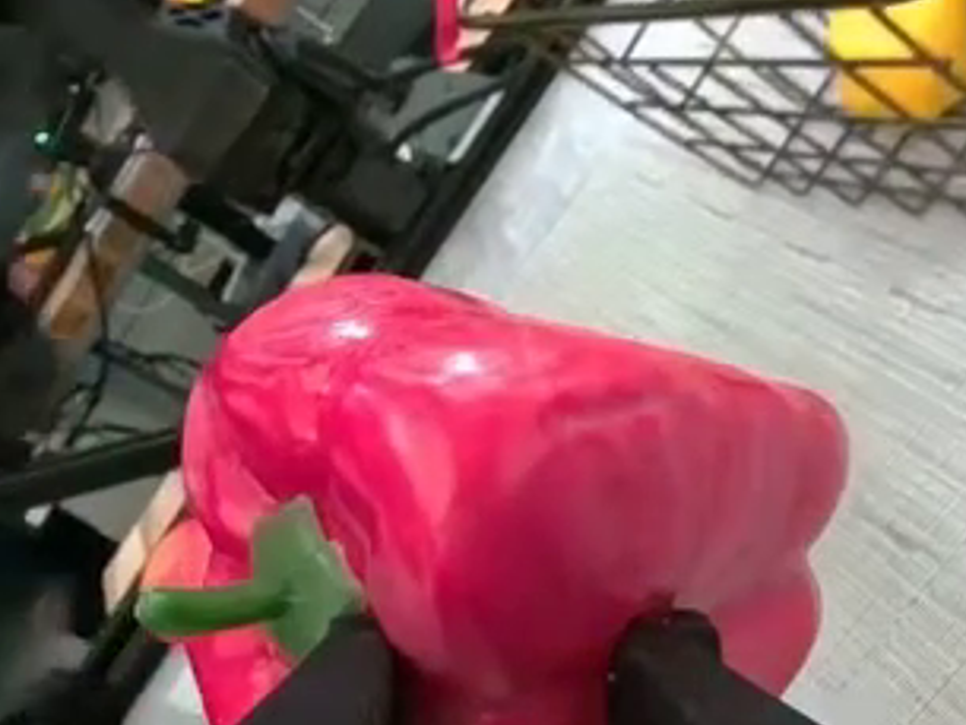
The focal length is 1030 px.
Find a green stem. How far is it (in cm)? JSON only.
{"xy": [182, 612], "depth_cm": 11.1}
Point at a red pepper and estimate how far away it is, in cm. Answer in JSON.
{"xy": [562, 476], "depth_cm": 9.4}
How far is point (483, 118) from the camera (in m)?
0.55
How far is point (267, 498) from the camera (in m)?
0.12
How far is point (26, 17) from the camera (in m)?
0.20
